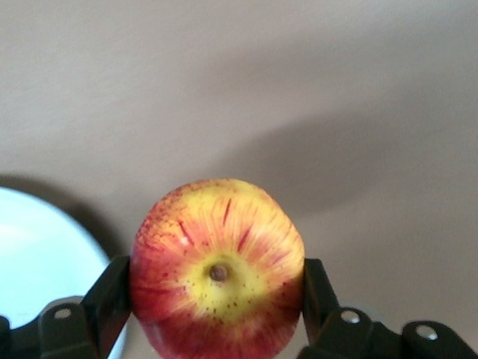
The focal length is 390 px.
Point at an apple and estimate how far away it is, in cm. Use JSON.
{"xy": [216, 260], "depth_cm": 13.1}
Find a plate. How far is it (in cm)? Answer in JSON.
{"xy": [1, 252], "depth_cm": 28.6}
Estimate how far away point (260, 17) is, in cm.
28.4
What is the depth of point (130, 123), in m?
0.29
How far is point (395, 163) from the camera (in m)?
0.31
